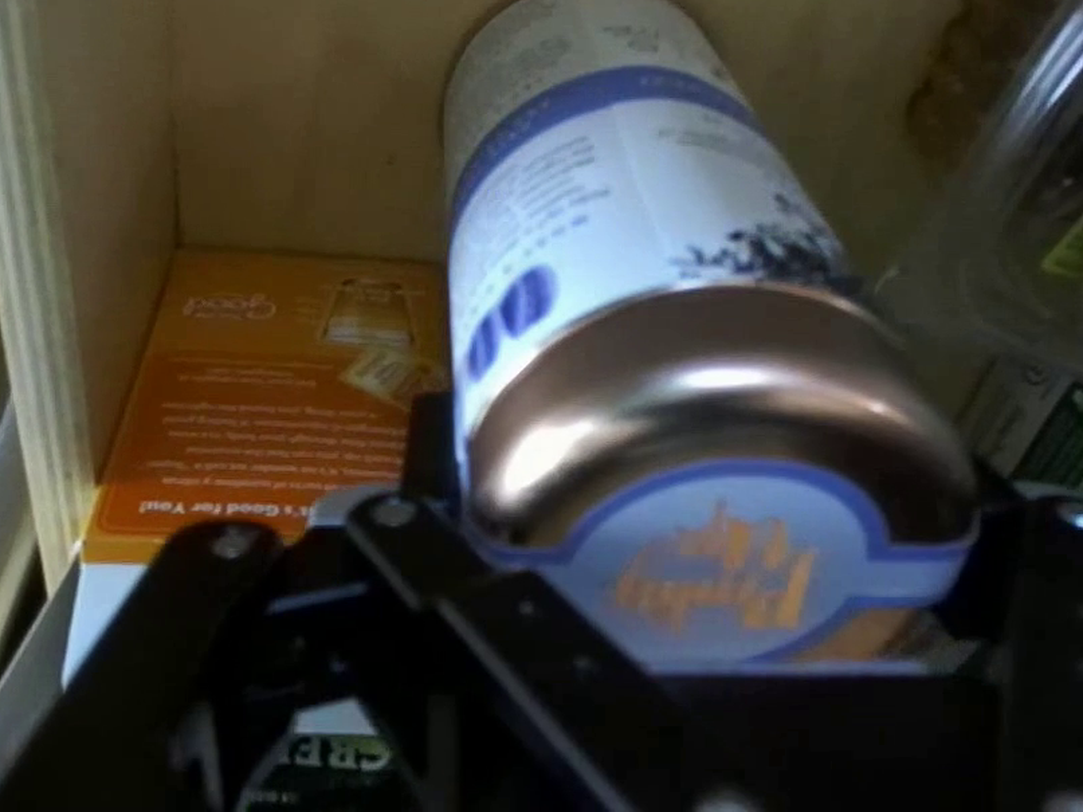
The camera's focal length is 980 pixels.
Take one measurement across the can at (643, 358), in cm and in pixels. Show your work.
Actual size ≈ 6.1 cm
Endpoints: (461, 470), (837, 241)
Size in the image = sqrt((837 - 461)^2 + (470 - 241)^2) = 440 px
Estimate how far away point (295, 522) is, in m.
0.179
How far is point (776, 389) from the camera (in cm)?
11.3
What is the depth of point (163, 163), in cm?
22.4
